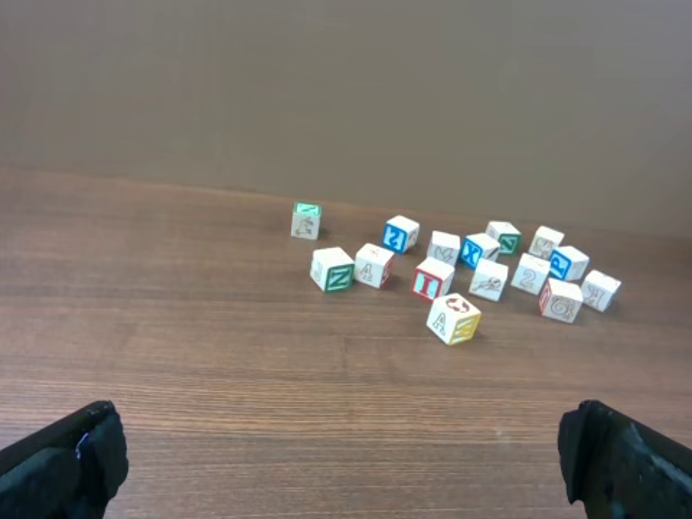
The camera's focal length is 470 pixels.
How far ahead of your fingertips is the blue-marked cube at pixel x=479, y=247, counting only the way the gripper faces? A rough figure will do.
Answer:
40cm
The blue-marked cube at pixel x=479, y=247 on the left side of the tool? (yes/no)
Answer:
No
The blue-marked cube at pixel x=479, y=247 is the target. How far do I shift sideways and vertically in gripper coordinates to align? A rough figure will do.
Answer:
Right by 14cm; down by 14cm
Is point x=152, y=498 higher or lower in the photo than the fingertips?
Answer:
Lower
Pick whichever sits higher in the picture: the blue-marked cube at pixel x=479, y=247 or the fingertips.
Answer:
The blue-marked cube at pixel x=479, y=247
